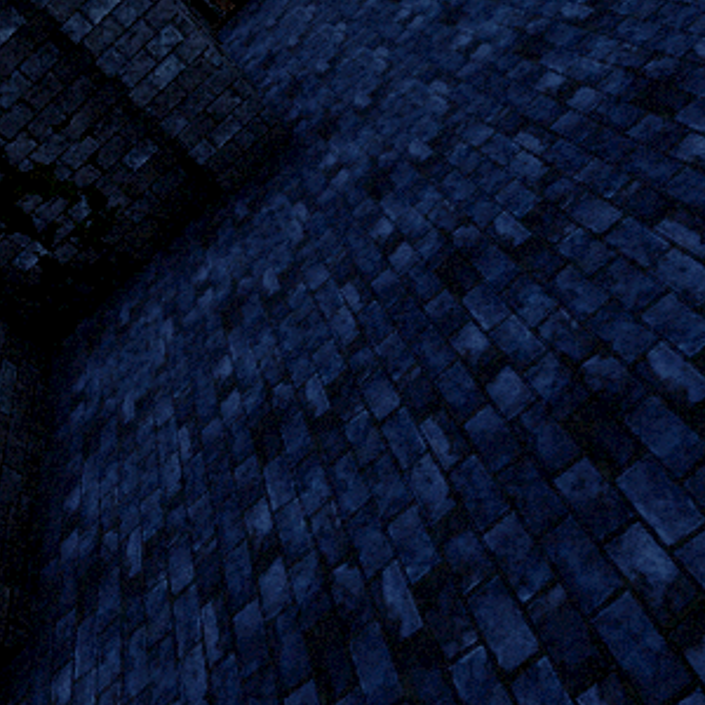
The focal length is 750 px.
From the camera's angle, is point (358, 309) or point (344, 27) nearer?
point (358, 309)

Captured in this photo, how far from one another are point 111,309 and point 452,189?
4044mm

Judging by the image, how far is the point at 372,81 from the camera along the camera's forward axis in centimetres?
678

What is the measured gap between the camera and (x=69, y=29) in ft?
19.9

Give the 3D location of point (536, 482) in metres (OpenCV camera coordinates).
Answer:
(0.77, 0.53, 3.20)

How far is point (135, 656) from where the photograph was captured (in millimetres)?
4201

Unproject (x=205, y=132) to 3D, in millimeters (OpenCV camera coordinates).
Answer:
(-1365, -2074, 6847)

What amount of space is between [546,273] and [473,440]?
984 mm

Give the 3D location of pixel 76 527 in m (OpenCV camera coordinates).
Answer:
(-1.91, 1.18, 5.39)

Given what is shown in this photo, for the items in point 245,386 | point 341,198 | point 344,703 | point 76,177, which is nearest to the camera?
point 344,703

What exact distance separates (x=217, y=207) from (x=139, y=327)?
144 cm

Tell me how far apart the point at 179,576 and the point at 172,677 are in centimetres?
56

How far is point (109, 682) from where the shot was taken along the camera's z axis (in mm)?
4212

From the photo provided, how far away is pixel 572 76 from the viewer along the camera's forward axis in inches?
188

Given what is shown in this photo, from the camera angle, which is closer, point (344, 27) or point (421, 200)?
point (421, 200)

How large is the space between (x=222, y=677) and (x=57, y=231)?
5.00 m

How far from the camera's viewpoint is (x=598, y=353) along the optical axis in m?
3.38

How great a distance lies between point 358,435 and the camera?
408 cm

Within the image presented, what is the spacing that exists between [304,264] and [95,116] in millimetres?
2808

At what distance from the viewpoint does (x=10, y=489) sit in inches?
231

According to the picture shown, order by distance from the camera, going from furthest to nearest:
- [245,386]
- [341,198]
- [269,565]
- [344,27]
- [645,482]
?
[344,27]
[341,198]
[245,386]
[269,565]
[645,482]

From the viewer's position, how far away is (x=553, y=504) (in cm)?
310

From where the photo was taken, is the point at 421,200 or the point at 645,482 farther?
the point at 421,200
